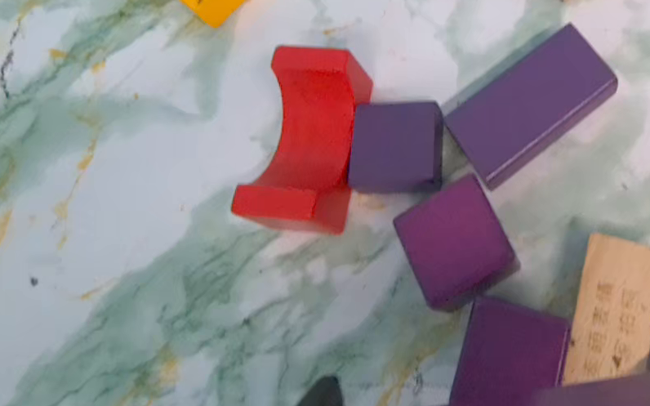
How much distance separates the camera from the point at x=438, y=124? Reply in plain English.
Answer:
The point at x=438, y=124 appears at a camera distance of 20.2 cm.
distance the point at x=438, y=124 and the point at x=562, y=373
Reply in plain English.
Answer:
A string stretched from the point at x=438, y=124 to the point at x=562, y=373 would measure 9.0 cm.
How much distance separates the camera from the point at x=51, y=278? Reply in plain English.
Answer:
The point at x=51, y=278 sits 25.5 cm from the camera.
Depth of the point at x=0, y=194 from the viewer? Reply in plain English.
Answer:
The distance between the lens and the point at x=0, y=194 is 27.3 cm.
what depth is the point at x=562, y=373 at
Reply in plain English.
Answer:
The range from the camera to the point at x=562, y=373 is 15.7 cm.
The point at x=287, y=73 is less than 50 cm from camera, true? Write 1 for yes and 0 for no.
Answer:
1
